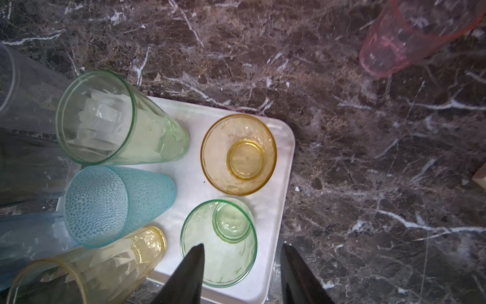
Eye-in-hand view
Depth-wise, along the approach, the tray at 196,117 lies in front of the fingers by 222 millimetres.
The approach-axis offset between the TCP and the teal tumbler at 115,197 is 73 millimetres.
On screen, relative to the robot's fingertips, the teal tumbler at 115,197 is higher.
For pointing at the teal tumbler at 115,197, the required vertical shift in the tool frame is down.
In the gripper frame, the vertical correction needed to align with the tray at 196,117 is 14 millimetres up.
